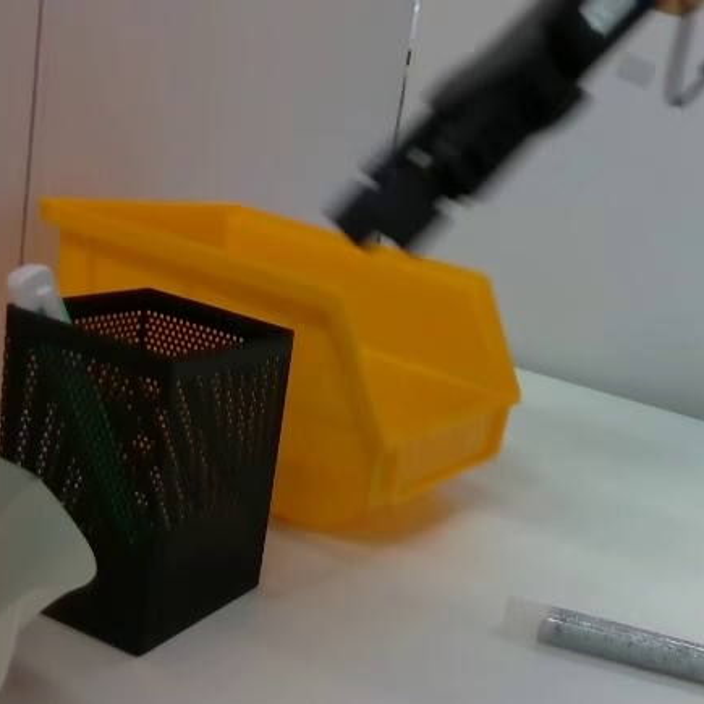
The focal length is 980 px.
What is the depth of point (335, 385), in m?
0.434
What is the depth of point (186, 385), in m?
0.327
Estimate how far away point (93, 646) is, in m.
0.348
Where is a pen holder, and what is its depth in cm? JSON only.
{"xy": [141, 408], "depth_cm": 32.5}
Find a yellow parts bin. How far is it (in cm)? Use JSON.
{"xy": [405, 384], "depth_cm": 55.9}
